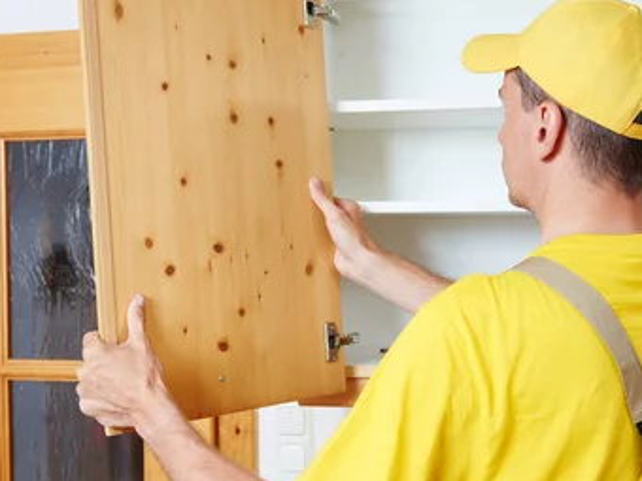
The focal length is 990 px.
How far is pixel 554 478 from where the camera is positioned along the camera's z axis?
3.28 ft

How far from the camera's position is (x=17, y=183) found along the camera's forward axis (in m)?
2.19

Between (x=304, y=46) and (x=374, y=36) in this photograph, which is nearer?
(x=304, y=46)

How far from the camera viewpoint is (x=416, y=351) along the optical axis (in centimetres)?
97

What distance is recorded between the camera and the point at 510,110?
3.87ft

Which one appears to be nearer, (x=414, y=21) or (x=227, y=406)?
(x=227, y=406)

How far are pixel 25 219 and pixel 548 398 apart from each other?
1.52 meters

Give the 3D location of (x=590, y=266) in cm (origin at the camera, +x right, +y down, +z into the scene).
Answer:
(28, 3, 103)

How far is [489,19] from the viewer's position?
1.91 m

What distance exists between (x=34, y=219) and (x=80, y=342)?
0.96ft

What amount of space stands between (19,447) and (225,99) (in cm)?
119

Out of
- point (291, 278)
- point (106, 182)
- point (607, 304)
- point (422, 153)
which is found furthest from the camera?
point (422, 153)

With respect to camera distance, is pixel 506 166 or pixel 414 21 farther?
pixel 414 21

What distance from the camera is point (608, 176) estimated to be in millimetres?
1090

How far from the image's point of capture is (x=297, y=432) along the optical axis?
79.4 inches

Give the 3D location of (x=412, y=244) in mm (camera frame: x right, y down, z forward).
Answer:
(175, 7, 1898)

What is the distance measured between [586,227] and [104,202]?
0.56 meters

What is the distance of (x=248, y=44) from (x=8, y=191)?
1008 millimetres

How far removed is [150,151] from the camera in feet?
4.11

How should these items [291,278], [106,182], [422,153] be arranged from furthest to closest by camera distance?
[422,153], [291,278], [106,182]

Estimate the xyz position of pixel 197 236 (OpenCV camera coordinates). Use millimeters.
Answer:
(-163, -5, 1302)

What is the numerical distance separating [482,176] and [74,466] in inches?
43.1

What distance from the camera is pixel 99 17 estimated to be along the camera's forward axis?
1.22 metres
